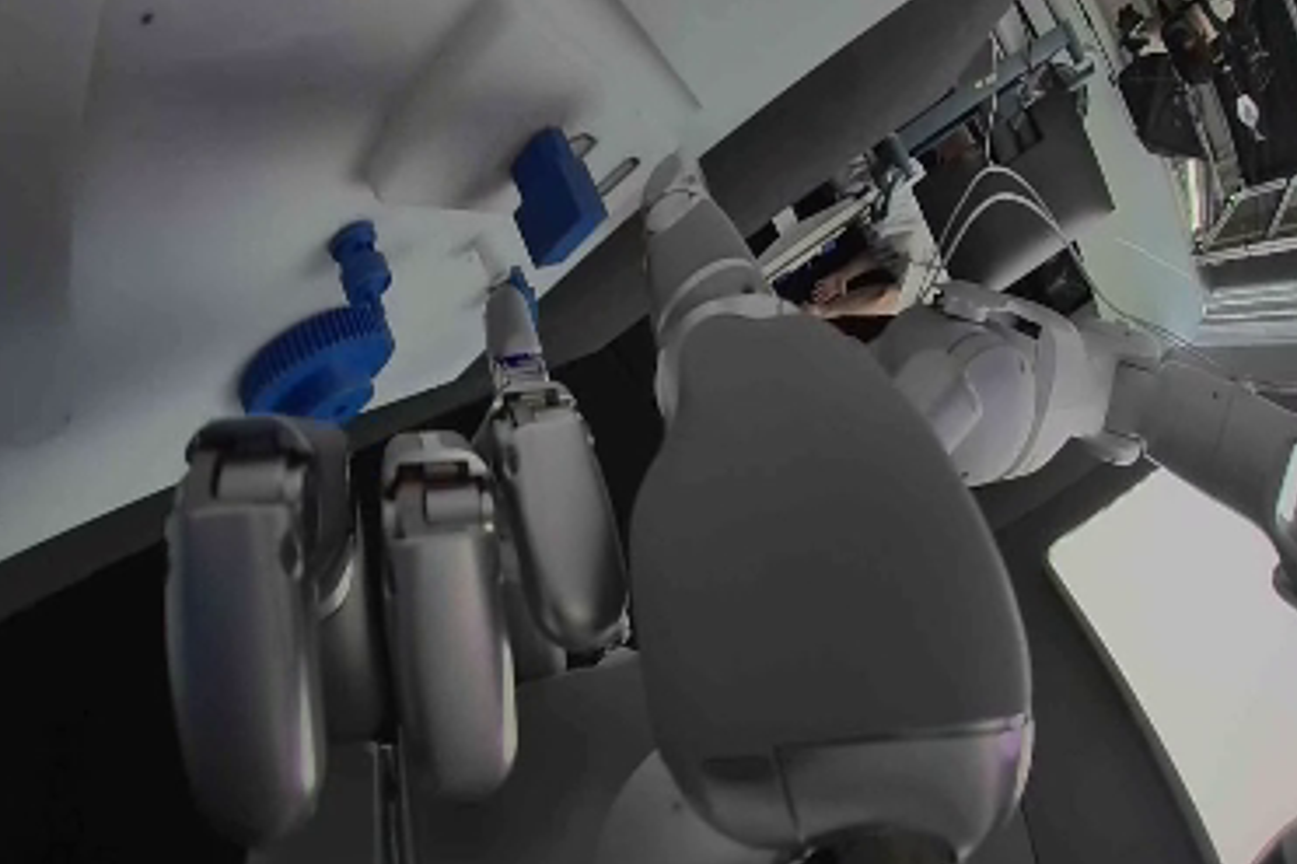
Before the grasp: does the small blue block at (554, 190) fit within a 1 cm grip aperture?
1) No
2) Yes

1

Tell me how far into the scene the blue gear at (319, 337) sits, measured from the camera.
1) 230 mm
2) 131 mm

2

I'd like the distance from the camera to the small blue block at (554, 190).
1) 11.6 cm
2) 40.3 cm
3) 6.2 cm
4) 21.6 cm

1

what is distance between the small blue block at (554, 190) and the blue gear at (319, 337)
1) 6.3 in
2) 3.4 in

2

